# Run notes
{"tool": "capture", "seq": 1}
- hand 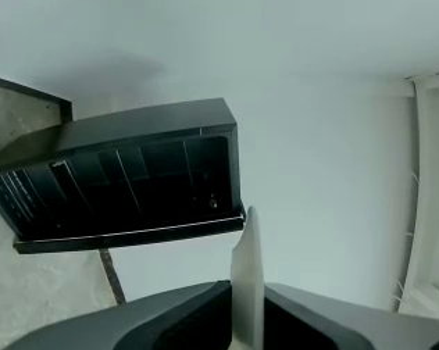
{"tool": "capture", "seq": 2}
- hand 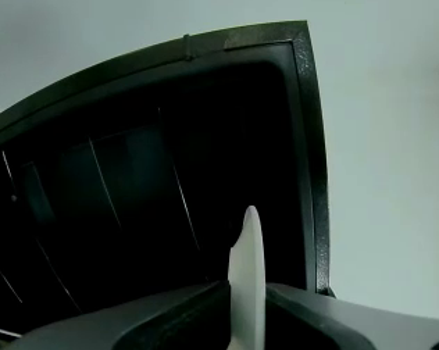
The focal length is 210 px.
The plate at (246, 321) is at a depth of 9 centimeters.
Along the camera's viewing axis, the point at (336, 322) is 5 centimeters out.
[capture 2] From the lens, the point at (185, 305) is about 8 centimeters away.
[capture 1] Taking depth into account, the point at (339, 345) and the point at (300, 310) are 2 centimeters apart.
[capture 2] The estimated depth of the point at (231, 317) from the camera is 10 centimeters.
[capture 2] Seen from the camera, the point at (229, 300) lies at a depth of 10 centimeters.
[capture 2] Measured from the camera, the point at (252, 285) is 9 centimeters away.
